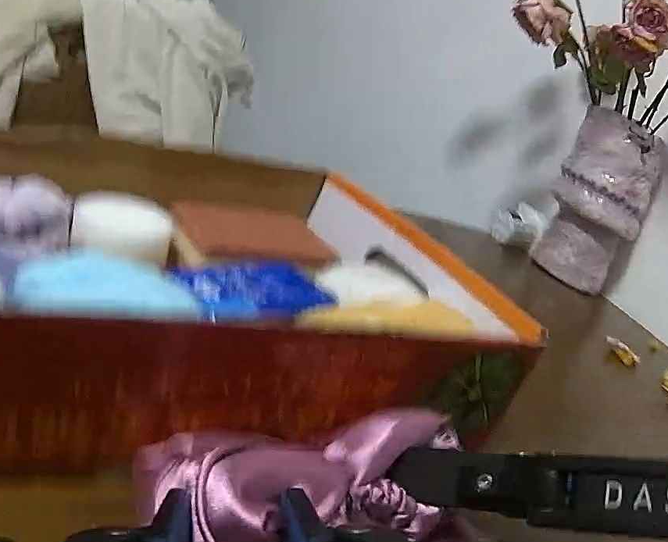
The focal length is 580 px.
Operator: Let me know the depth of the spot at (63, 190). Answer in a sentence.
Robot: In this image, the depth of the spot at (63, 190) is roughly 33.3 cm.
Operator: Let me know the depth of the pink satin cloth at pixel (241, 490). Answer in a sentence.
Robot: In this image, the depth of the pink satin cloth at pixel (241, 490) is roughly 13.9 cm.
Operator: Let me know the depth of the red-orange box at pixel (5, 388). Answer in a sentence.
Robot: In this image, the depth of the red-orange box at pixel (5, 388) is roughly 14.1 cm.
